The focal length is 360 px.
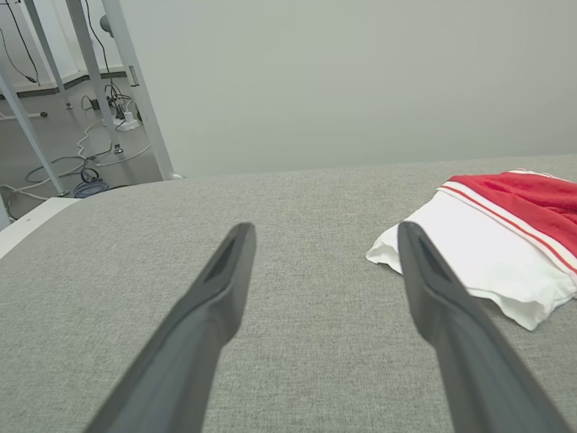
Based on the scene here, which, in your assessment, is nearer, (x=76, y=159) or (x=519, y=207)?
(x=519, y=207)

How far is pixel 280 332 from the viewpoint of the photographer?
23.3 centimetres

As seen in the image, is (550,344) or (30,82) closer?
(550,344)

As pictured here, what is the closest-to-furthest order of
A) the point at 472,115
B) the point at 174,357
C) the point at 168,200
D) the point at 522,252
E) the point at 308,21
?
the point at 174,357
the point at 522,252
the point at 168,200
the point at 308,21
the point at 472,115

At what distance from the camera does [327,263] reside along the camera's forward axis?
0.911 feet

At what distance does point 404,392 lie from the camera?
19.1 centimetres

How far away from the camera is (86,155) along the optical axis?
1573mm

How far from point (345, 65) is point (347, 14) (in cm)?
7.5

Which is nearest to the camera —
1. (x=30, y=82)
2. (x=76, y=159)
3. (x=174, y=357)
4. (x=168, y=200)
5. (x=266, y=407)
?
(x=174, y=357)

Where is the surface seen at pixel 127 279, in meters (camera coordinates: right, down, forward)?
(-0.131, 0.051, 0.302)

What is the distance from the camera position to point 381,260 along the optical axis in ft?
0.888

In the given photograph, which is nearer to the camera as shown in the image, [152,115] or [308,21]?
[308,21]

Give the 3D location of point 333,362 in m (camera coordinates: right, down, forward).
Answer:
(0.027, 0.086, 0.211)

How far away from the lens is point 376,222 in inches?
12.33

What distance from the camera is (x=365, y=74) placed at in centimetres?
58.8

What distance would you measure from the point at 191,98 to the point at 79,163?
3.557 ft

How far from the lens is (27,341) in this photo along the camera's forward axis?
10.39 inches

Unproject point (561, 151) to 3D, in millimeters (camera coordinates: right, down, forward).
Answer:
(503, -120, 620)

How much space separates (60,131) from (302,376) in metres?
2.127

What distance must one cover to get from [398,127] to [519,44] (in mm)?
223

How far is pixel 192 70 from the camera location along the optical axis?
2.029ft

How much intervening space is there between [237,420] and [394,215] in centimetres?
20.8

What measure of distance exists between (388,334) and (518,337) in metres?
0.077
